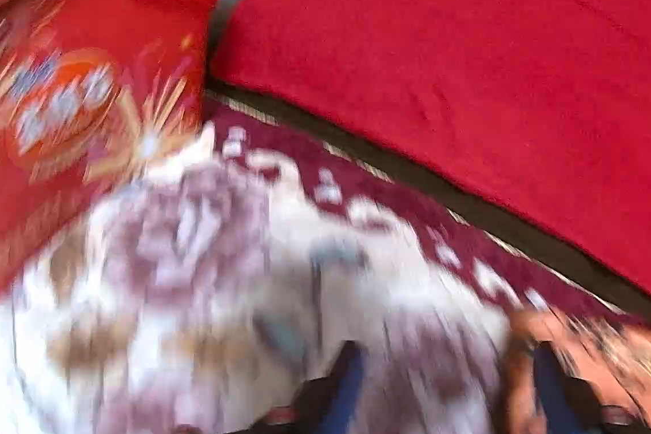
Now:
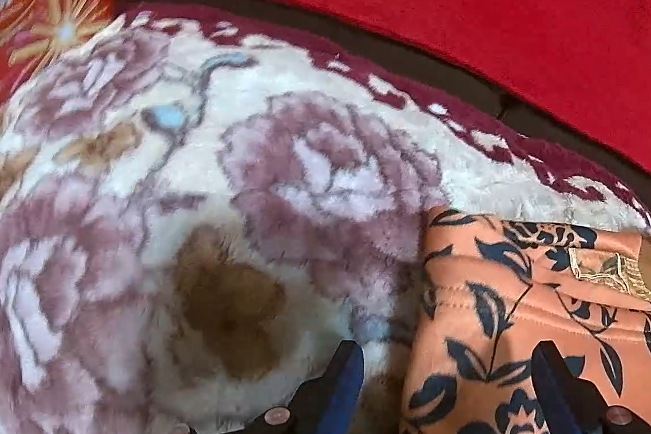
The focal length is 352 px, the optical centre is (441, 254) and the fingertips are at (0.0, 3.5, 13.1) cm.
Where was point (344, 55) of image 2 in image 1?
[450, 228]
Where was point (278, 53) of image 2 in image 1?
[388, 240]
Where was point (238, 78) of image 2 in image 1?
[352, 287]
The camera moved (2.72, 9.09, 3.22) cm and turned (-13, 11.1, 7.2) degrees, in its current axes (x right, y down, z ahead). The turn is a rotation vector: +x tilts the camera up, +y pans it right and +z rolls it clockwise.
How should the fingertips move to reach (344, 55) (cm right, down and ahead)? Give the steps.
Match in image 1: (450, 228)
Lens distortion: too large to triangulate
Depth by eye ≈ 26.7 cm
Right of the camera ≈ -8.6 cm
Down from the camera ≈ -17.6 cm
From the fingertips = (right, down, depth) − fingertips = (-8.6, -17.6, 26.7) − (0.0, 3.5, 13.1) = (-8.6, -21.1, 13.6) cm
Would the fingertips close on that exact spot? no
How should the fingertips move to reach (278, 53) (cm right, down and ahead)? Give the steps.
Match in image 1: (388, 240)
Lens distortion: too large to triangulate
Depth by eye ≈ 21.7 cm
Right of the camera ≈ -12.6 cm
Down from the camera ≈ -15.5 cm
From the fingertips = (right, down, depth) − fingertips = (-12.6, -15.5, 21.7) − (0.0, 3.5, 13.1) = (-12.6, -19.0, 8.6) cm
Would the fingertips close on that exact spot? no
